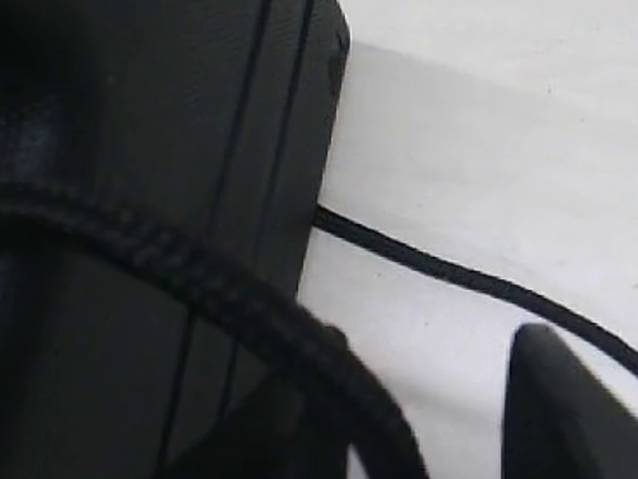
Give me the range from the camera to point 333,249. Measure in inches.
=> The range from the camera to point 333,249 is 12.3 inches.
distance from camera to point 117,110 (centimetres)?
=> Point 117,110 sits 14.7 centimetres from the camera.
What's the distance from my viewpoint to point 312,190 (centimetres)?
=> Point 312,190 appears at a camera distance of 29.6 centimetres.
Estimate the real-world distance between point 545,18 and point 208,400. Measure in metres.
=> The vector from point 545,18 to point 208,400 has a length of 0.191 metres.
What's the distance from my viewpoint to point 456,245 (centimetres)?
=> Measured from the camera, point 456,245 is 30.5 centimetres away.
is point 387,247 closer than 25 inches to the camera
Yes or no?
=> Yes.
